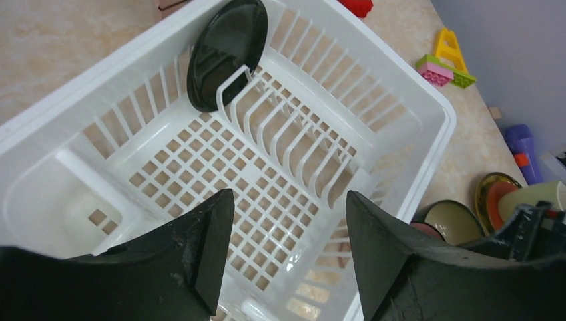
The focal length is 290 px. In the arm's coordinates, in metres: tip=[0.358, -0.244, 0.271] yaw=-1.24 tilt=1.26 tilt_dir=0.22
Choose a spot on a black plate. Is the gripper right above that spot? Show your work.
Black plate: at (230, 43)
Spot straight below the gripper: (225, 242)
Error right in the picture ≈ -0.025 m
Error up in the picture ≈ 0.222 m
Picture right, in the arm's axes = (cos(yaw), sin(yaw)) = (cos(-1.24), sin(-1.24)) = (0.325, -0.946)
Picture up, in the arm's axes = (-sin(yaw), cos(yaw)) = (0.946, 0.325)
Move = error right · picture right + error up · picture up = -0.025 · (0.325, -0.946) + 0.222 · (0.946, 0.325) = (0.202, 0.096) m
Target = tip + move = (0.358, -0.244) + (0.202, 0.096) = (0.560, -0.148) m
Length of the move = √(0.202² + 0.096²) = 0.224 m
Lined up (within 0.02 m)? 0.224 ≥ 0.02, so no
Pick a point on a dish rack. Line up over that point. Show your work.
Dish rack: at (336, 124)
Spot straight below the gripper: (225, 242)
Error right in the picture ≈ 0.162 m
Error up in the picture ≈ 0.192 m
Picture right, in the arm's axes = (cos(yaw), sin(yaw)) = (cos(-1.24), sin(-1.24)) = (0.325, -0.946)
Picture up, in the arm's axes = (-sin(yaw), cos(yaw)) = (0.946, 0.325)
Move = error right · picture right + error up · picture up = 0.162 · (0.325, -0.946) + 0.192 · (0.946, 0.325) = (0.234, -0.091) m
Target = tip + move = (0.358, -0.244) + (0.234, -0.091) = (0.592, -0.335) m
Length of the move = √(0.234² + (-0.091)²) = 0.251 m
Already lined up (within 0.02 m)? 0.251 ≥ 0.02, so no
